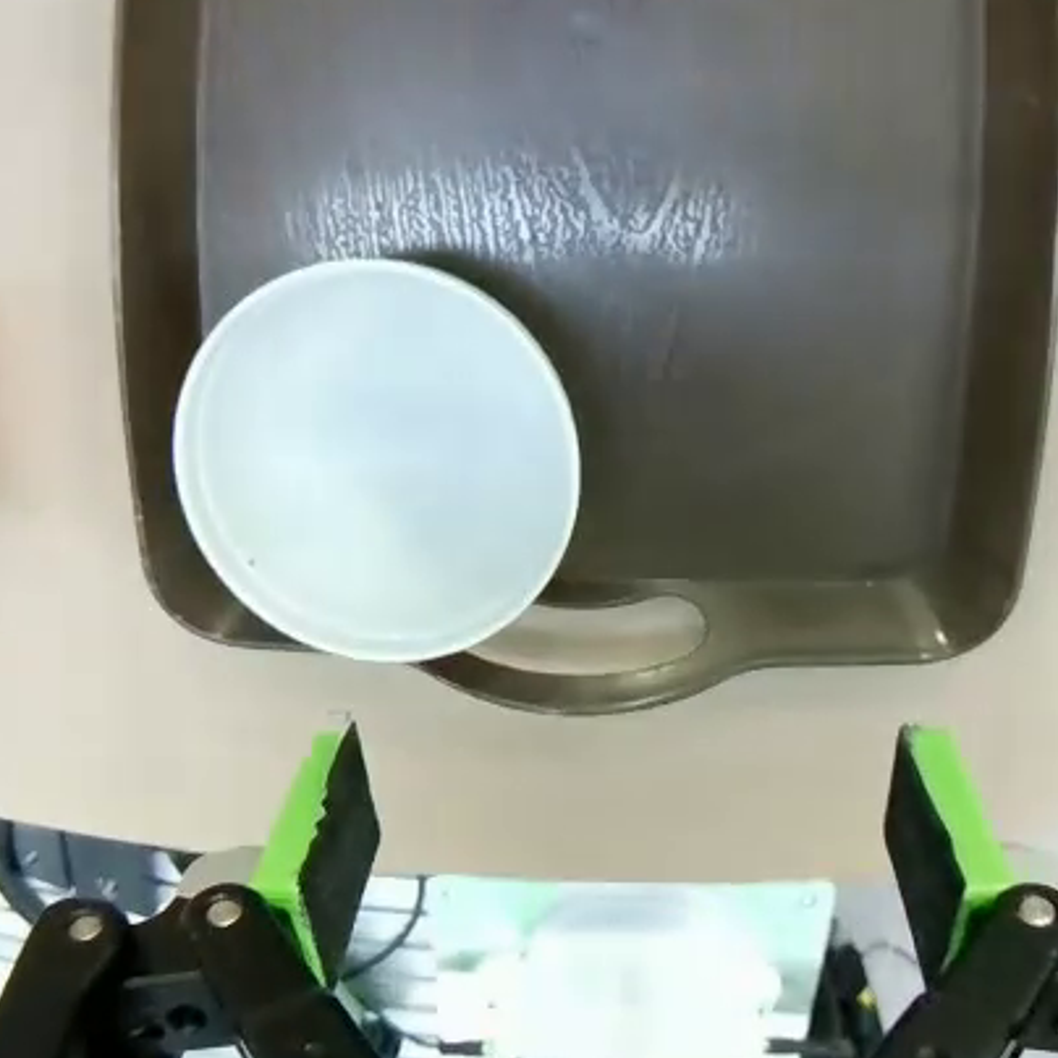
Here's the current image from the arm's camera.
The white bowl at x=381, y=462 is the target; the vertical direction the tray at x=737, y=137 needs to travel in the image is down.
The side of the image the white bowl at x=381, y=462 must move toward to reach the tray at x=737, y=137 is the right.
